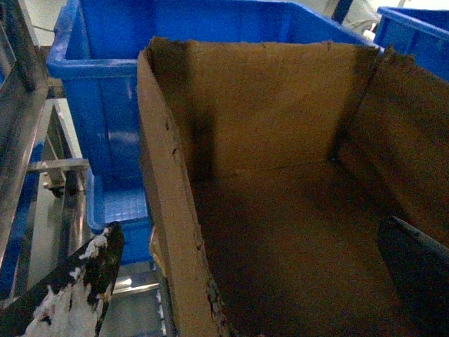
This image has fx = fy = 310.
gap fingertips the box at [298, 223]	32.7 cm
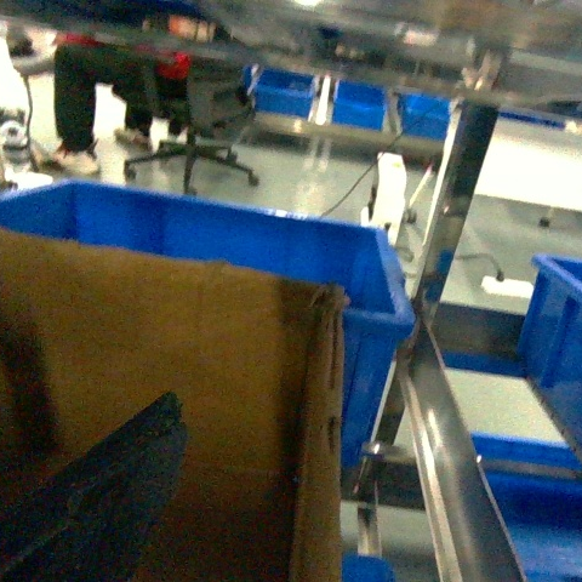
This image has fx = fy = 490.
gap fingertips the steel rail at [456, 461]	41.6 cm
